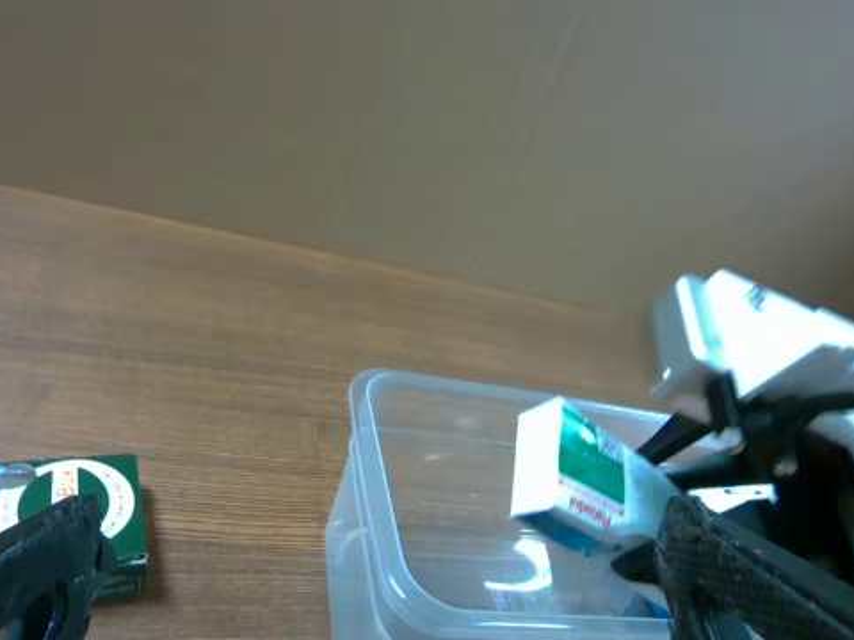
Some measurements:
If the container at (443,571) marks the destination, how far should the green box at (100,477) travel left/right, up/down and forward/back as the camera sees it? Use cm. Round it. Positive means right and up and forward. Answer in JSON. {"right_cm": 16, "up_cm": -6, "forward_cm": 4}
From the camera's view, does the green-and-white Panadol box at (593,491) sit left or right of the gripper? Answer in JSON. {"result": "right"}
